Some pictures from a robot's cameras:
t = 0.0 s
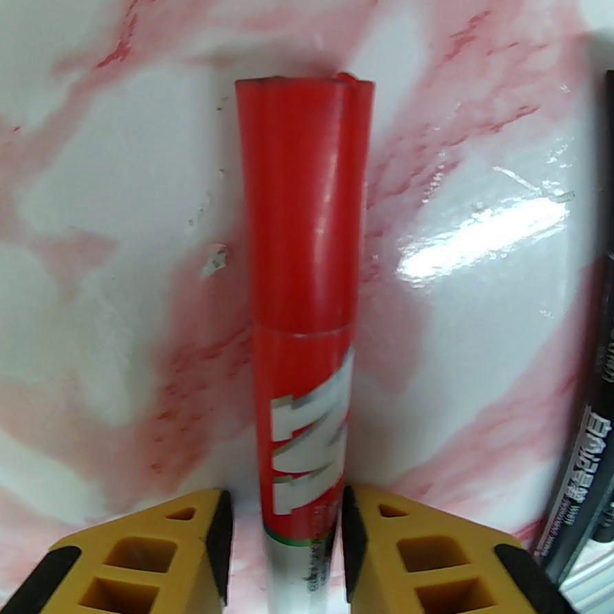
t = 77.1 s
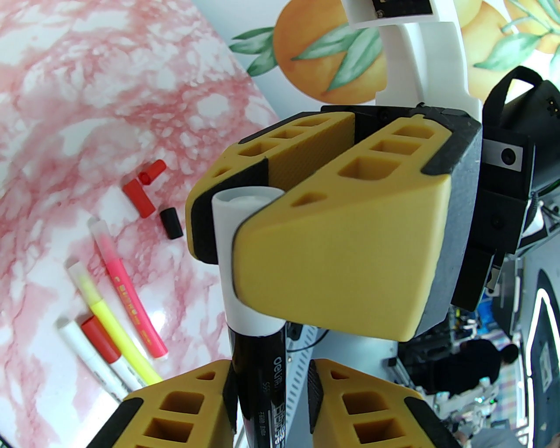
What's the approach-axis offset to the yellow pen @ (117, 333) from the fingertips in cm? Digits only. 8.3
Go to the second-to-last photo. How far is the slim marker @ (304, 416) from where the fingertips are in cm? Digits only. 3.8
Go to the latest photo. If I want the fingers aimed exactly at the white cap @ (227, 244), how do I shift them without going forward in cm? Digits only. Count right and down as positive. (-0.4, -5.4)
